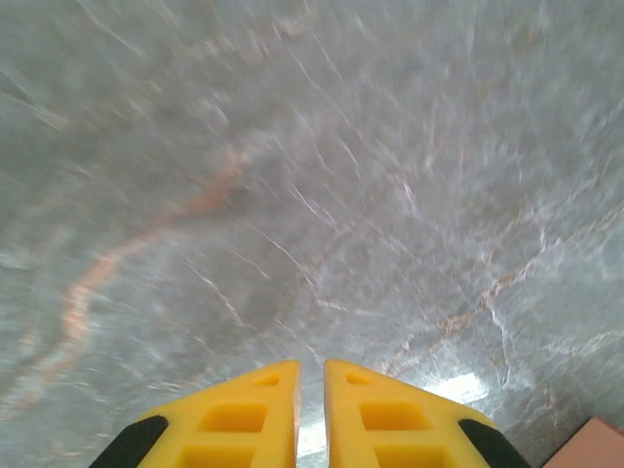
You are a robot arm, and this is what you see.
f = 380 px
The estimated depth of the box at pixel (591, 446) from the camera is seventeen centimetres.
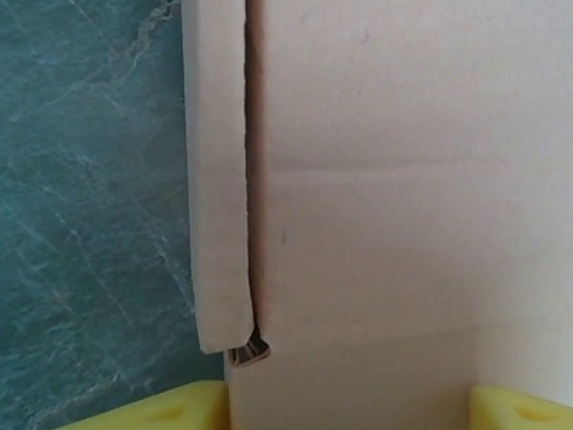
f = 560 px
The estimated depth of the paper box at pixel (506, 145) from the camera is nine centimetres.
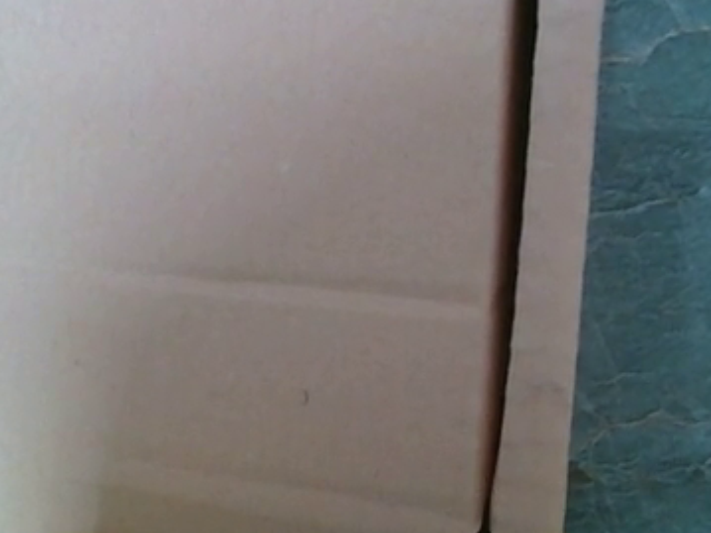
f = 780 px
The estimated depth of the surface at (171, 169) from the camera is nine centimetres.
